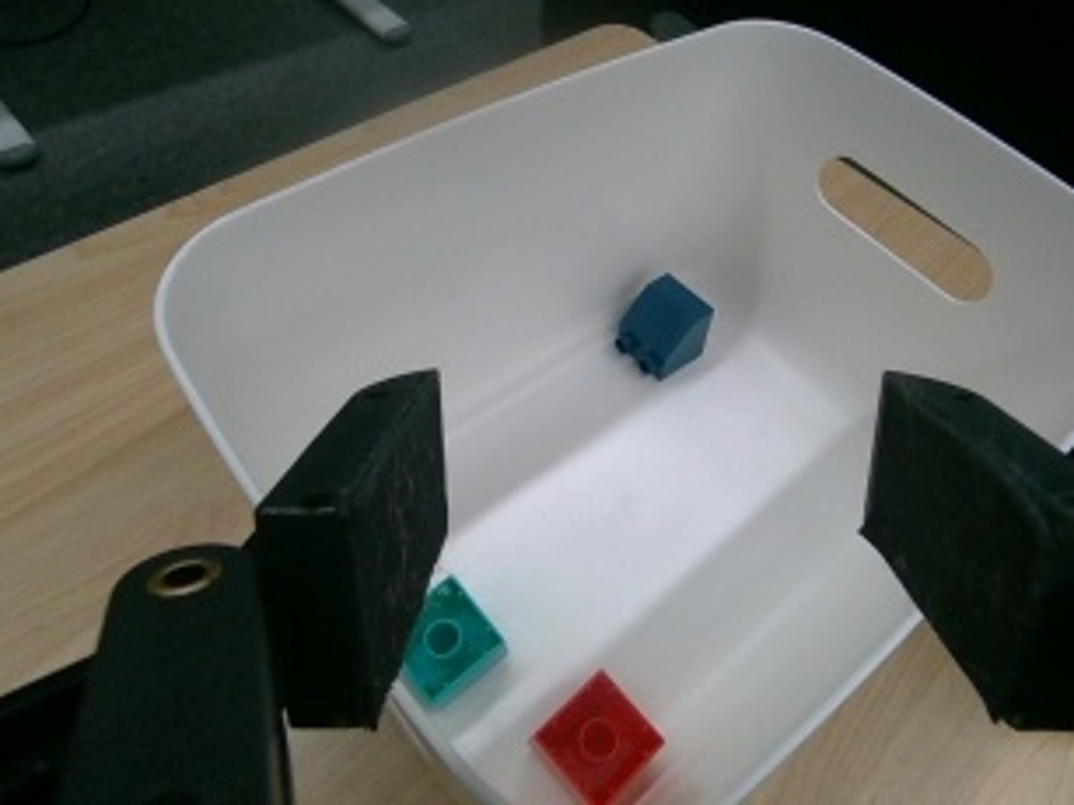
Quick one: the red brick at 596,733 or the dark blue brick at 666,327, which is farther out from the camera?
A. the dark blue brick B. the red brick
Answer: A
Is the dark blue brick at 666,327 small enough across to fit a 2 in opening?
A. Yes B. No
Answer: A
Range to the teal brick at 453,638?
A. 4.0 in B. 10.5 in C. 6.5 in
Answer: B
